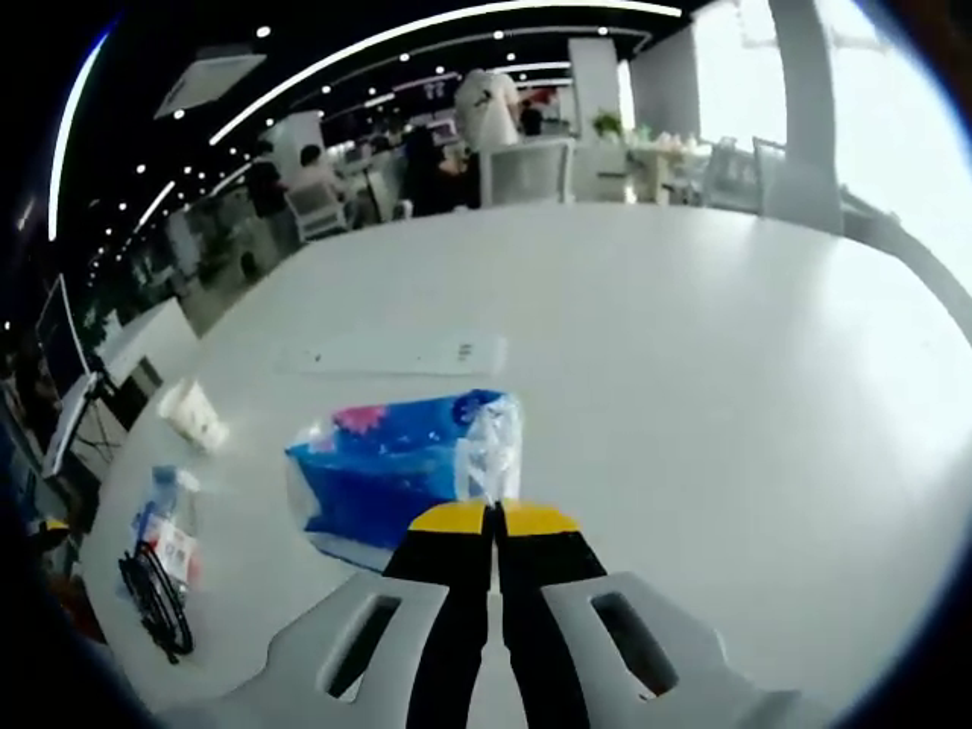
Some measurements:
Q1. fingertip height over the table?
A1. 7.8 cm.

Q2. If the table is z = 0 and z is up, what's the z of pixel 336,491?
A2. 8.1 cm.

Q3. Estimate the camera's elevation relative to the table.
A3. 20.3 cm.

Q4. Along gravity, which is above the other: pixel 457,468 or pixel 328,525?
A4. Pixel 457,468.

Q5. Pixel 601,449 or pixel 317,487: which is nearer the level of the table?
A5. Pixel 601,449.

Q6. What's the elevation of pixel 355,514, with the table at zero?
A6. 7.3 cm.

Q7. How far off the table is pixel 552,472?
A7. 0.0 cm.

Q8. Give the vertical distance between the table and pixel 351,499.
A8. 8.0 cm.

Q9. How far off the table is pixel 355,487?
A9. 8.6 cm.

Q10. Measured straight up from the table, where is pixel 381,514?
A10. 7.8 cm.

